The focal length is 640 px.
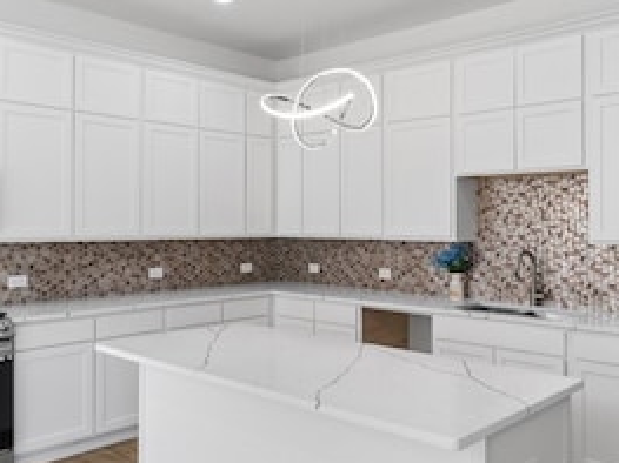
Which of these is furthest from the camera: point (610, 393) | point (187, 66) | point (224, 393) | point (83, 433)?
point (187, 66)

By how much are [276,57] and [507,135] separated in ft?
9.19

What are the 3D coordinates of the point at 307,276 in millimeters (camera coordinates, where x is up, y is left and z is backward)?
(-420, 4, -6055)

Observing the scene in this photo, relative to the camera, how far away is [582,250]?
13.4 feet

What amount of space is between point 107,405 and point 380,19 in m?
3.50

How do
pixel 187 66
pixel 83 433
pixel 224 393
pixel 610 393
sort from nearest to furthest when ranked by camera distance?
1. pixel 224 393
2. pixel 610 393
3. pixel 83 433
4. pixel 187 66

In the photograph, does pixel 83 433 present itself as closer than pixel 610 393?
No

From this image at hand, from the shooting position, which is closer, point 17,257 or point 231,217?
point 17,257

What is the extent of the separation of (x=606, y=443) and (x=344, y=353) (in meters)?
1.75

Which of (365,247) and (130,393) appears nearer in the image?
(130,393)

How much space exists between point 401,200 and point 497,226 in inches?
29.6

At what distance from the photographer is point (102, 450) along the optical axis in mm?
4362

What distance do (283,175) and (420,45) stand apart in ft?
5.40

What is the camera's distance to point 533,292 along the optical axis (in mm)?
4275

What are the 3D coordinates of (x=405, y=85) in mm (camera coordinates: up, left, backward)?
(1117, -749, -4798)

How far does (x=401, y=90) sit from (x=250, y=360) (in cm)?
285

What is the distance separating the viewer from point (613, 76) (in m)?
3.67

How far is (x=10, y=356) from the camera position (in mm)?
3889

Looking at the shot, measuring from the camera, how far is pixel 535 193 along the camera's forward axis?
14.3 ft

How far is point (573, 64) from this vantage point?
151 inches

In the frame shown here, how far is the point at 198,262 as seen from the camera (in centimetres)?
564

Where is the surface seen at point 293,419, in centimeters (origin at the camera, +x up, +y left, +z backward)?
(-73, 6, -250)
